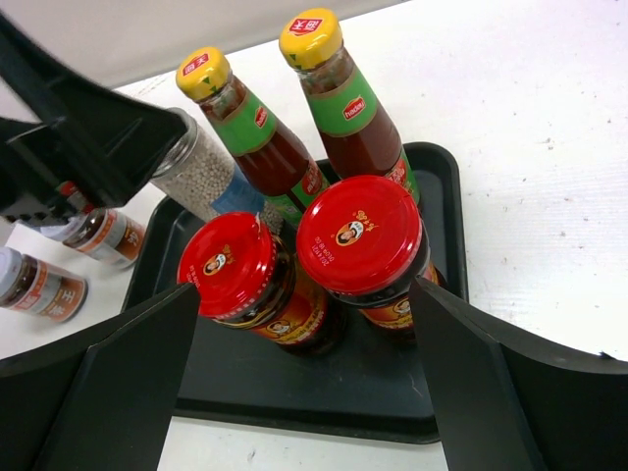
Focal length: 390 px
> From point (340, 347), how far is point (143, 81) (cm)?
Around 60 centimeters.
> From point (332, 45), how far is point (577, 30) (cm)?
Around 30 centimeters.
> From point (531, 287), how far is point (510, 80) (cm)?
Around 20 centimeters.
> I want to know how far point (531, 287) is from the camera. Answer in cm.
Around 27 centimeters.
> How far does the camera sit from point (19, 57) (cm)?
Around 17 centimeters.
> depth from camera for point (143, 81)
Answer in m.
Around 0.67 meters.
